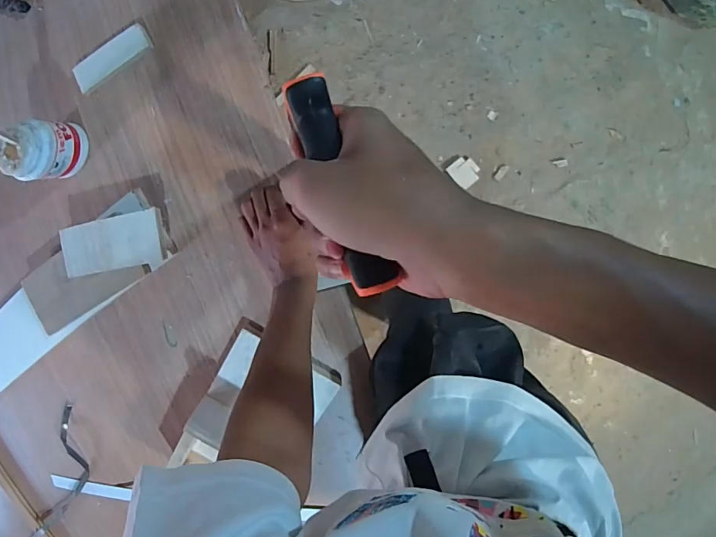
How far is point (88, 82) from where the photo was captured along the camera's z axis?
0.551 meters

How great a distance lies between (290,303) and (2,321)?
1.660ft

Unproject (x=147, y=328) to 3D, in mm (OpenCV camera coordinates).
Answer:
(-304, 82, 638)

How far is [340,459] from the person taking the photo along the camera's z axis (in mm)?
657

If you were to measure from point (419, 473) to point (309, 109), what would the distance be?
1.090 ft

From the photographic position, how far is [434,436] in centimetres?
44.3

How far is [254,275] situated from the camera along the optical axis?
0.619 metres

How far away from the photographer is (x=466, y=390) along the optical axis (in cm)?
47.8

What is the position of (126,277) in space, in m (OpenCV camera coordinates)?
(-0.310, 0.006, 0.587)

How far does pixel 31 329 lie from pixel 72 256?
0.163 meters

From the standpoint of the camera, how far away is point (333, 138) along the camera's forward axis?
0.234m

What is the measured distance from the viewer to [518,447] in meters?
0.479

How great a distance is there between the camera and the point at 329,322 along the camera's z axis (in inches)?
25.02

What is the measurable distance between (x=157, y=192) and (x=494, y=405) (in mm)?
502

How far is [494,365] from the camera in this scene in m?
0.527

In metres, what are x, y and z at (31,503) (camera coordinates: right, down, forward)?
(-0.660, 0.455, 0.703)
